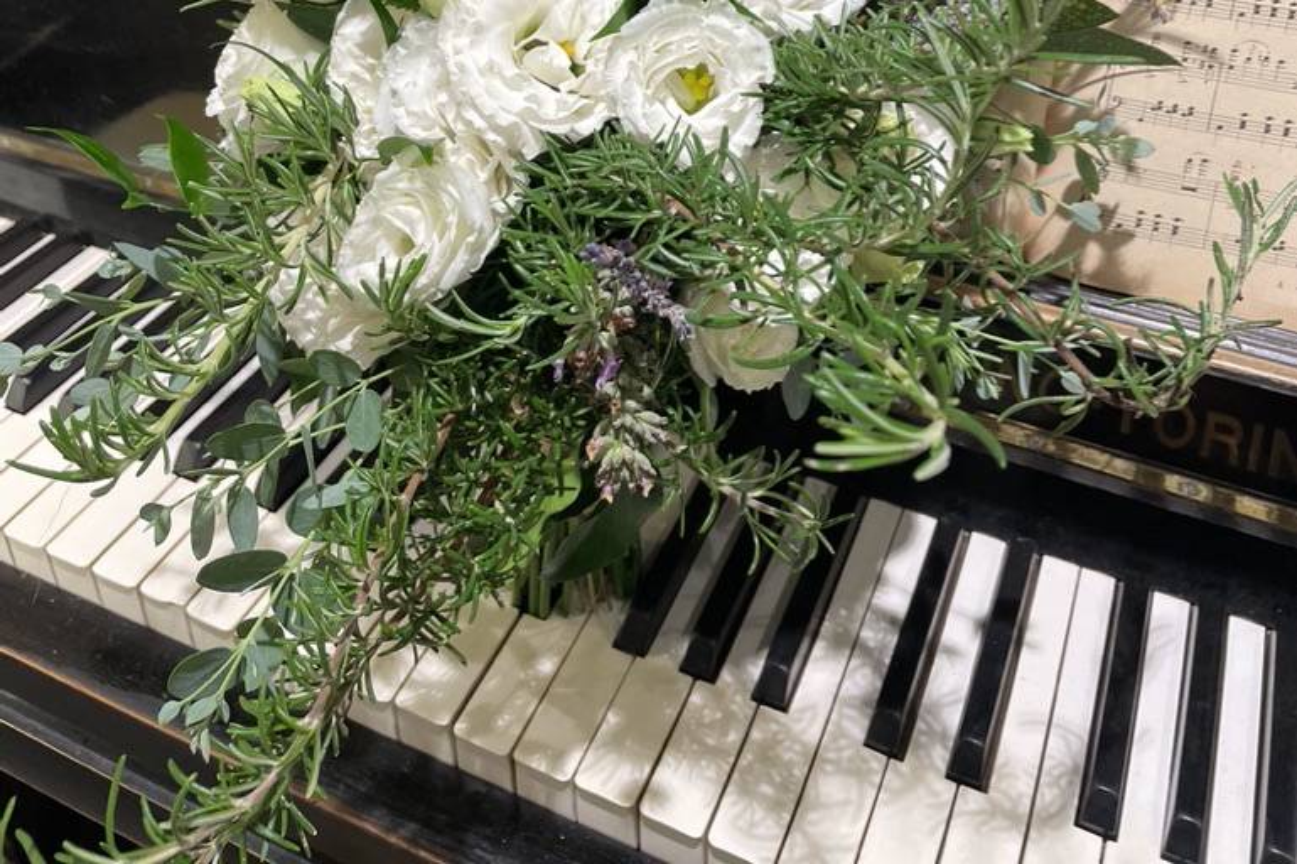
- At what distance from the camera does the black piano key @ column 994, row 670 appear? Answer in a sentence.
- The estimated depth of the black piano key @ column 994, row 670 from the camera is 67.4 centimetres.
- Tell me if the purple lavender flower @ column 638, row 284 is beyond 70 centimetres from the camera.
- No.
- Camera distance of the spot at pixel column 1250, row 459? Answer in a sentence.
- Measured from the camera, the spot at pixel column 1250, row 459 is 65.2 centimetres away.
- Tell me the distance from the camera to the white lisianthus flower @ column 390, row 243. Answer in a sentence.
- The depth of the white lisianthus flower @ column 390, row 243 is 50.8 centimetres.
- Depth to the spot at pixel column 1166, row 21, please. Answer in a sentence.
- The camera's distance to the spot at pixel column 1166, row 21 comes out to 60.1 centimetres.
- Report the depth value at the white piano key @ column 648, row 706. Answer in a sentence.
- Relative to the camera, the white piano key @ column 648, row 706 sits at a depth of 66.8 centimetres.
- The spot at pixel column 167, row 640 further away than the spot at pixel column 734, row 243?
- Yes.
